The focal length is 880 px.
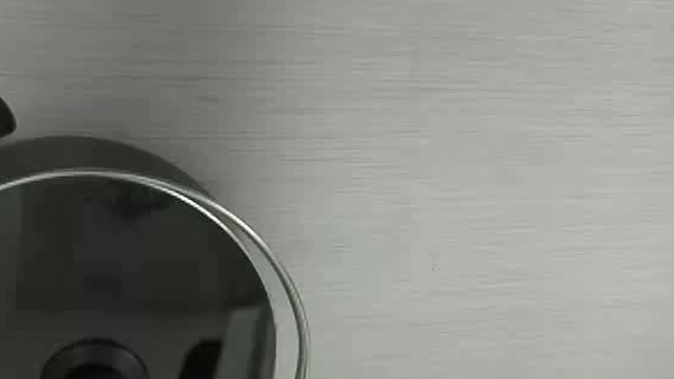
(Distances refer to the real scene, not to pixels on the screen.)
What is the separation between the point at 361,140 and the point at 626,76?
0.700ft

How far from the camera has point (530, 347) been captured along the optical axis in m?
0.745

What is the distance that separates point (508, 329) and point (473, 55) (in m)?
0.237

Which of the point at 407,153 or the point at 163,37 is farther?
the point at 407,153

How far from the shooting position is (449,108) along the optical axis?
2.120ft

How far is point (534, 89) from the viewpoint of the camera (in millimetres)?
660

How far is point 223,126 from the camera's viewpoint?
60.4 cm

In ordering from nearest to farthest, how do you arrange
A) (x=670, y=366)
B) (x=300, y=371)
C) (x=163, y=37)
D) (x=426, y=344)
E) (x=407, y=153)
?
(x=300, y=371) < (x=163, y=37) < (x=407, y=153) < (x=426, y=344) < (x=670, y=366)

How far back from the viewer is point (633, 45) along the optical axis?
0.669 m

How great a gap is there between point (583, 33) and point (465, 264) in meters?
0.196

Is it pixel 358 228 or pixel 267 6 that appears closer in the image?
pixel 267 6

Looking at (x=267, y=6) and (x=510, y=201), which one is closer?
(x=267, y=6)

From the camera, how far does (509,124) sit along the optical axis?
26.11 inches

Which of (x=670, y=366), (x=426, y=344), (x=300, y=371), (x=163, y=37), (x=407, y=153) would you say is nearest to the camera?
(x=300, y=371)

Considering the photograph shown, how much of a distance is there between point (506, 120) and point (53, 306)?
0.347 meters

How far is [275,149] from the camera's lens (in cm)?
61.9

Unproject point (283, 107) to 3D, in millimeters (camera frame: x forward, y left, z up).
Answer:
(610, 36, 56)

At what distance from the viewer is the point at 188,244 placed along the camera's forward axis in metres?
0.531

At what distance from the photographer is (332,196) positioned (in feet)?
2.113

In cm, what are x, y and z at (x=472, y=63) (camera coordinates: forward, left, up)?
(63.8, -9.7, 9.0)

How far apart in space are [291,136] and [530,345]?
28.9 cm

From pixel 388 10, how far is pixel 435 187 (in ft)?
0.455

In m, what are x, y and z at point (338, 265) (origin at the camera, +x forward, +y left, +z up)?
(0.667, -0.002, -0.058)
